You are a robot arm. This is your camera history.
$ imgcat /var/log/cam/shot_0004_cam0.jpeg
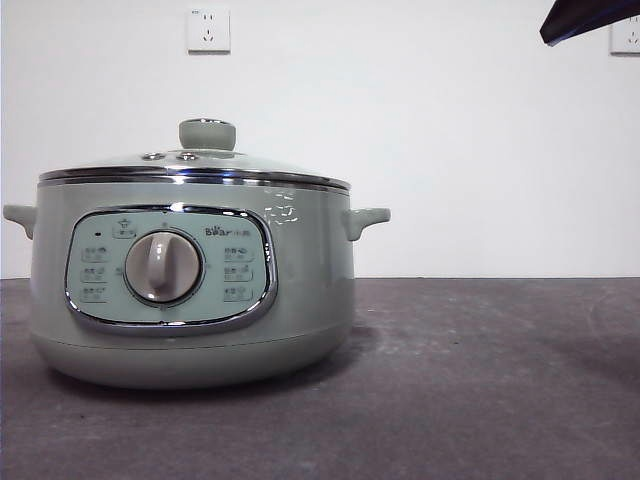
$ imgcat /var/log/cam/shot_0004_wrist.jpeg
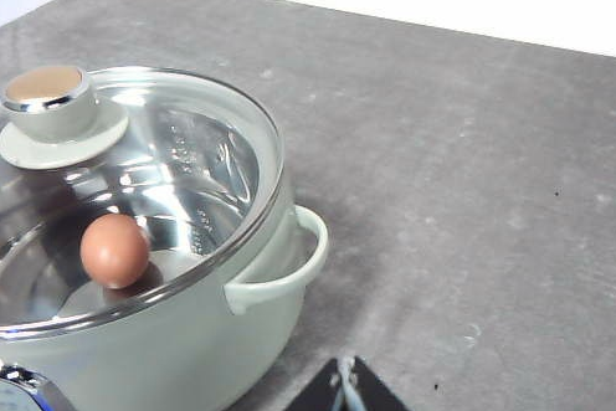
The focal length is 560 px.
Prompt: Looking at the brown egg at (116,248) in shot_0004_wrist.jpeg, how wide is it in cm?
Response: 4

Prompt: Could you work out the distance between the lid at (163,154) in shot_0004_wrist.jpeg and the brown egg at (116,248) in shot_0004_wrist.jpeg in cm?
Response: 9

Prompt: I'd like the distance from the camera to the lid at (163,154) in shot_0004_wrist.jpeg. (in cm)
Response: 41

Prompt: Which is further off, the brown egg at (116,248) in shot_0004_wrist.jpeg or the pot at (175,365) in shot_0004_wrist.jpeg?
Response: brown egg

